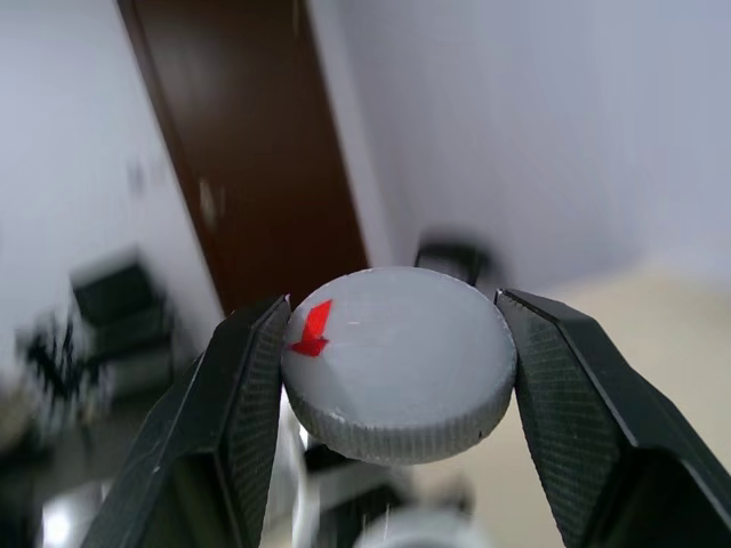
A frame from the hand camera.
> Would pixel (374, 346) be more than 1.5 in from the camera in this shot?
Yes.
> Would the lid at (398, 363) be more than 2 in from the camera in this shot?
Yes.
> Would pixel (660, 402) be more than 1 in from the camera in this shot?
Yes.
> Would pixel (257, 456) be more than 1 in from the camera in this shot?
Yes.
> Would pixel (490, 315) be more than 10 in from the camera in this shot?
No.
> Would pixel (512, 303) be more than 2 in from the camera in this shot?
Yes.
